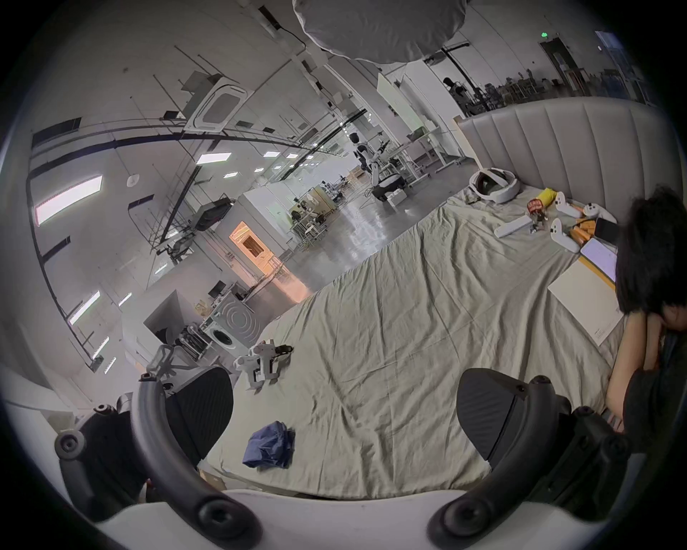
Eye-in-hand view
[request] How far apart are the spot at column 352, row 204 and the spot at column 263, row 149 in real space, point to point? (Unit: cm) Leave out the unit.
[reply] 386.1
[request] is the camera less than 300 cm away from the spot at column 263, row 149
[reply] No
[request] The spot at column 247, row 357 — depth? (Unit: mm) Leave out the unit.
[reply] 948
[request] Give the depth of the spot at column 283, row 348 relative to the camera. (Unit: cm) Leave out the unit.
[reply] 96.7
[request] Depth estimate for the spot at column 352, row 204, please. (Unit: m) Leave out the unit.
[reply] 6.218
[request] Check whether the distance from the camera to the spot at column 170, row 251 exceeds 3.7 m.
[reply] Yes
